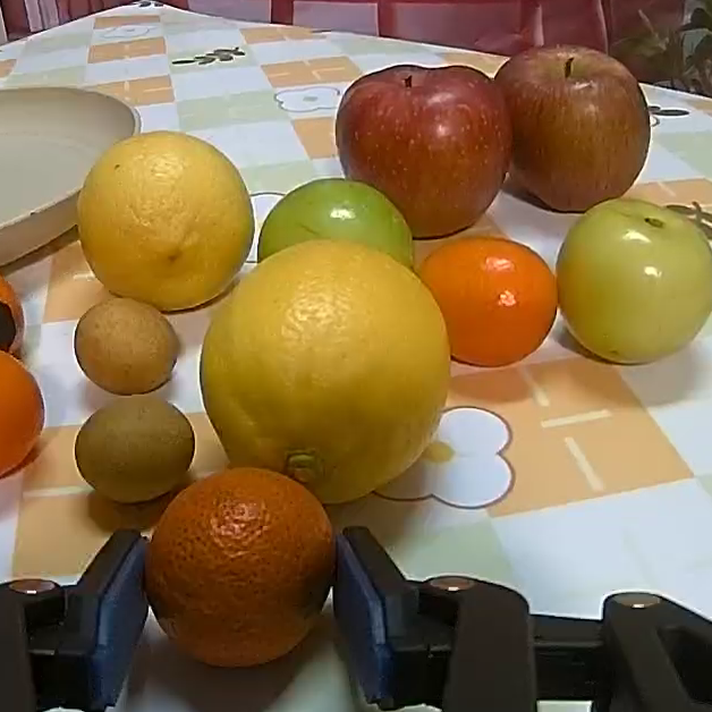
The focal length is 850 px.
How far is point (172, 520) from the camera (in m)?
0.134
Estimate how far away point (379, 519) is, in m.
0.189
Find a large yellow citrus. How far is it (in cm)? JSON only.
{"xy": [325, 356], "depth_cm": 16.6}
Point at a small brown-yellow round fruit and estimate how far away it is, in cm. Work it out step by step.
Position in the image: (136, 449)
Endpoints: (78, 469), (193, 431)
Apparent span = sqrt((193 - 78)^2 + (469 - 431)^2) = 121 px
Real span ≈ 2.8 cm
Distance from the camera = focal length * real span / apparent span = 850 * 2.8 / 121 = 19.7 cm
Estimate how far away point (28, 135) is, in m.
0.408
